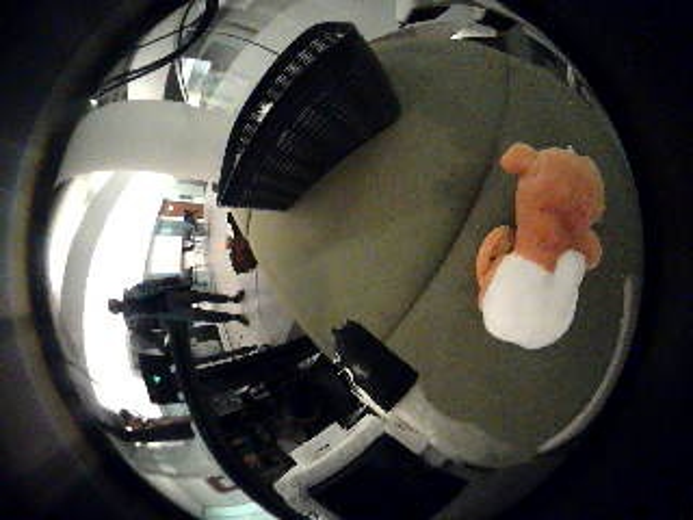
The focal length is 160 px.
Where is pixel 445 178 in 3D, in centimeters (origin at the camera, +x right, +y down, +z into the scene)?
(12.2, -9.2, 16.2)

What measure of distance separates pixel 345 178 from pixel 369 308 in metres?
0.207

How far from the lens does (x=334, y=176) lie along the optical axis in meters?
0.263

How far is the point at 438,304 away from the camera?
17.2 centimetres

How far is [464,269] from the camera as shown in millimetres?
154

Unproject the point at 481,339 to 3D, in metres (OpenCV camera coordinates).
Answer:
(0.158, 0.095, 0.134)

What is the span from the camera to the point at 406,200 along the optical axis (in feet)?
0.635

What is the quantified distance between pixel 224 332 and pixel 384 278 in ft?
12.844

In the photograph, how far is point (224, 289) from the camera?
2.657 metres

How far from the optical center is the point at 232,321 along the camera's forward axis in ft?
7.581

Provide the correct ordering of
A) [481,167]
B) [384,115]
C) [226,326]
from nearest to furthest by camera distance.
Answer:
1. [481,167]
2. [384,115]
3. [226,326]

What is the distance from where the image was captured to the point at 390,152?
0.201 metres

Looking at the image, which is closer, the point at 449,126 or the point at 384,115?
the point at 449,126

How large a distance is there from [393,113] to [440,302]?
0.258 m

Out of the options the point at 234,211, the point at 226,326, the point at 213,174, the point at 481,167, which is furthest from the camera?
the point at 226,326

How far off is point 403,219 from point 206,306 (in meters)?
5.018

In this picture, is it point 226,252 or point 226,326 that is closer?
point 226,252

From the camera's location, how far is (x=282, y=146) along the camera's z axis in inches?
7.17

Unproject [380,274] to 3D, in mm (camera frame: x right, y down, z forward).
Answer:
(51, 25, 220)

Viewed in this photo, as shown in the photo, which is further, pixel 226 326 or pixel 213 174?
pixel 226 326

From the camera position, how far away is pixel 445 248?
16.9 centimetres

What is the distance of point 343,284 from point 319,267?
0.199 ft

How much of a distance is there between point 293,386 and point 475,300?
1.949 feet
